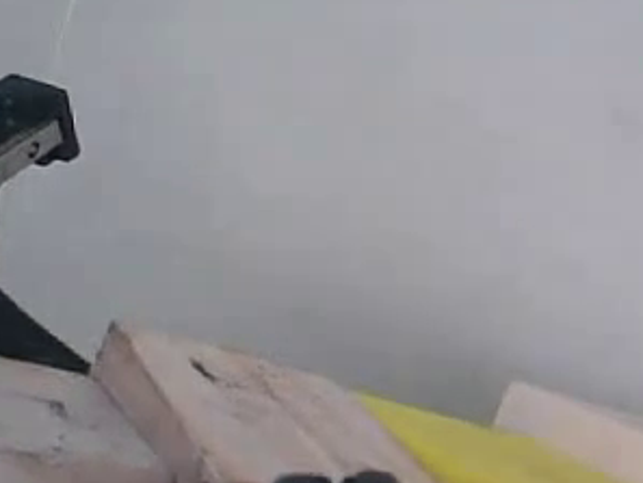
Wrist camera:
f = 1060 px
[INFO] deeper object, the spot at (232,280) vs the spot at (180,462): the spot at (232,280)
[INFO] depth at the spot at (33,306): 27.6 inches
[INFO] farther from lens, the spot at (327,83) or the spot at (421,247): the spot at (327,83)
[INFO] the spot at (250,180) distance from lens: 20.6 inches
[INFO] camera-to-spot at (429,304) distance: 15.6 inches
